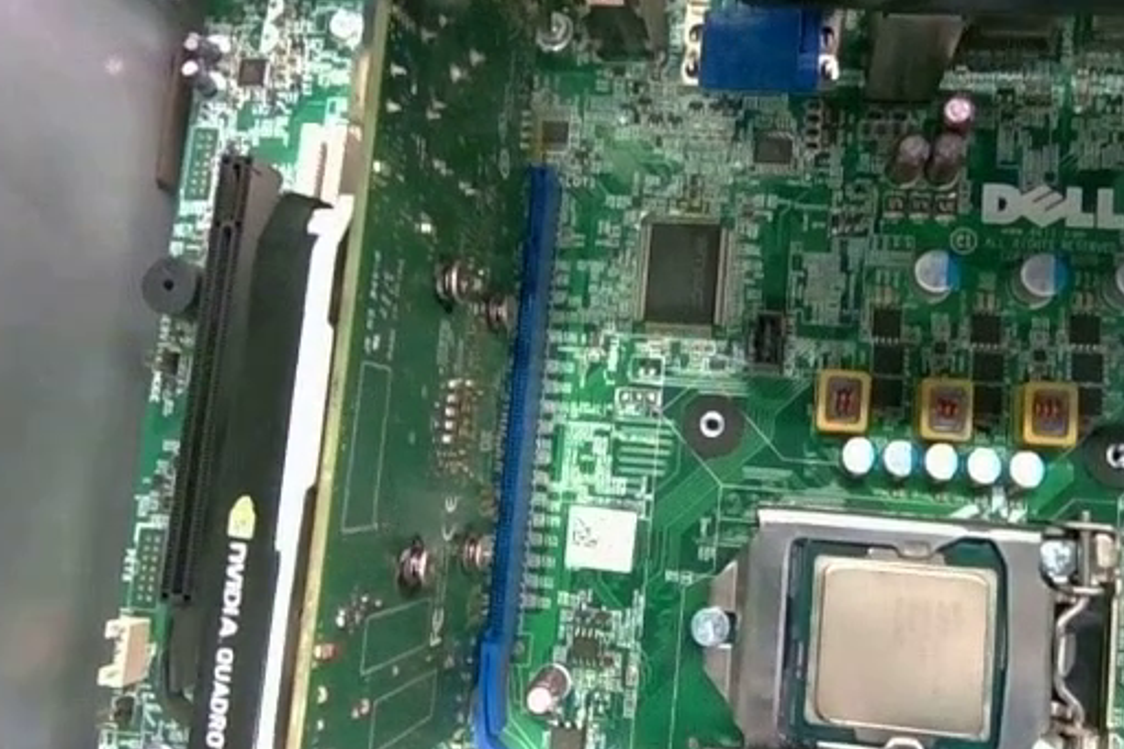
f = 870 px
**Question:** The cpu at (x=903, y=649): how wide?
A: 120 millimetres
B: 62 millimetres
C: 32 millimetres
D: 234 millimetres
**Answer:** C

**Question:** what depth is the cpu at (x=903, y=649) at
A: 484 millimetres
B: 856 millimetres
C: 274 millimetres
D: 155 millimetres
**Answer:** D

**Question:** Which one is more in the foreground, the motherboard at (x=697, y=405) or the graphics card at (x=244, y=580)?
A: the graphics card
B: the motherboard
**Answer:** A

